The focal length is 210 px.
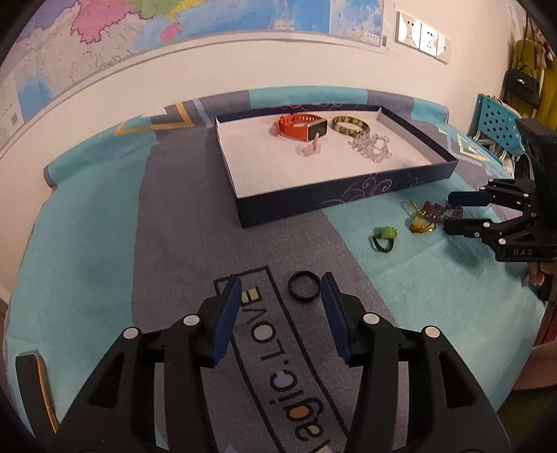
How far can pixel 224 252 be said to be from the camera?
15.5 cm

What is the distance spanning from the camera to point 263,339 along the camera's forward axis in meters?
0.114

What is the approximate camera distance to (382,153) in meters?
0.254

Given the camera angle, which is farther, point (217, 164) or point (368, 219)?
point (217, 164)

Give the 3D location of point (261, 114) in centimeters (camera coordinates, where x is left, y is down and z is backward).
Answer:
(2.6, -15.8, -27.9)

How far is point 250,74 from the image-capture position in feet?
0.982

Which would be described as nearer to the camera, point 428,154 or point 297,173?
point 297,173

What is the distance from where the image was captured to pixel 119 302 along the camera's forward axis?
0.119m

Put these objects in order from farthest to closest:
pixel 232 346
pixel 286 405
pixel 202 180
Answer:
1. pixel 202 180
2. pixel 232 346
3. pixel 286 405

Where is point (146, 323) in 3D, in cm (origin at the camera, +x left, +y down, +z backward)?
(9.1, 6.7, -11.3)

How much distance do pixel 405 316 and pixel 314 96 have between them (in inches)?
14.78

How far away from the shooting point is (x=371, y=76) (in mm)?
357

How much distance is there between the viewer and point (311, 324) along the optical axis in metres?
0.120

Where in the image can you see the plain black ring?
(304, 283)

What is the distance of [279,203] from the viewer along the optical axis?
16.2cm

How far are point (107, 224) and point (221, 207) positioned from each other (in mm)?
129

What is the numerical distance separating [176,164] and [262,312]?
20.1 cm

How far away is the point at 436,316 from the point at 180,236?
0.211 m
